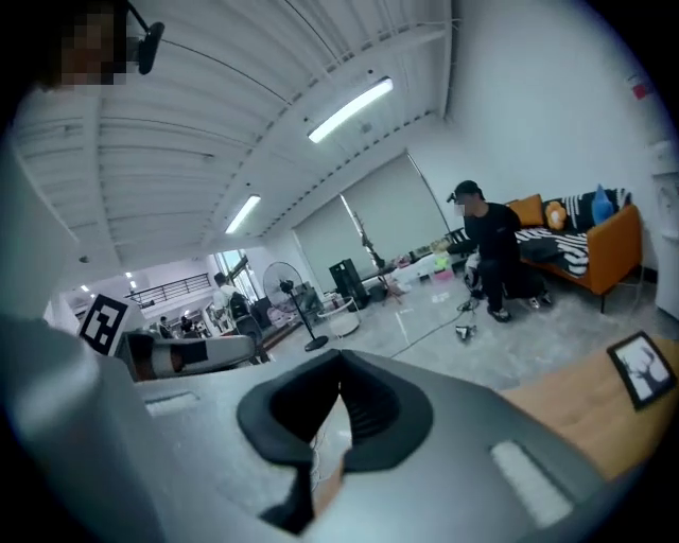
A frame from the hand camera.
Prompt: How far does the camera sit from pixel (415, 171)?
A) 2.7 meters
B) 1.8 meters
Response: A

Prompt: Estimate the camera's range to pixel (247, 319).
A) 2.1 meters
B) 1.1 meters
Response: A

Prompt: If I'm looking through this camera, how far away is pixel (371, 142)?
A) 1.7 meters
B) 2.6 meters
C) 1.1 meters
Response: B

Prompt: Say which is nearer to the lens: pixel (415, 272) or pixel (451, 316).
A) pixel (415, 272)
B) pixel (451, 316)
Response: B

Prompt: Estimate the depth separation of pixel (228, 184) relative to pixel (403, 329).
A) 0.2 meters
B) 0.1 meters
C) 0.3 meters
Response: C

